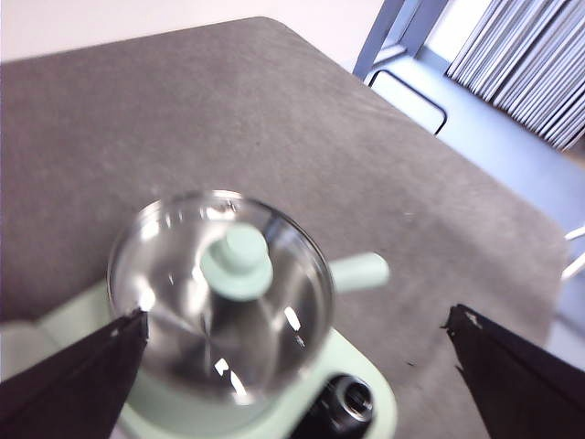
[INFO] the lid near [232, 283] ahead of fingertips along the gripper's axis: 13.0 cm
[INFO] the lid near [232, 283] side-to-side offset from the jaws: 4.4 cm left
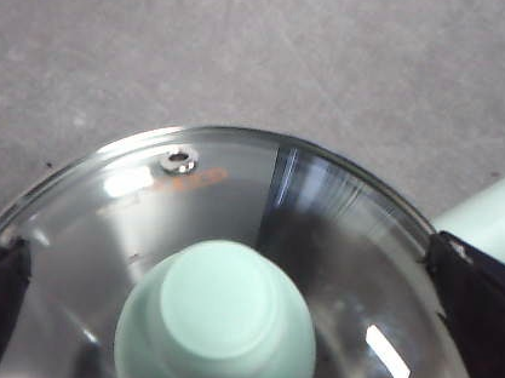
[INFO] the lid near [153, 194] ahead of fingertips along the gripper's axis: 5.5 cm
[INFO] the lid near [153, 194] side-to-side offset from the jaws: 2.6 cm left
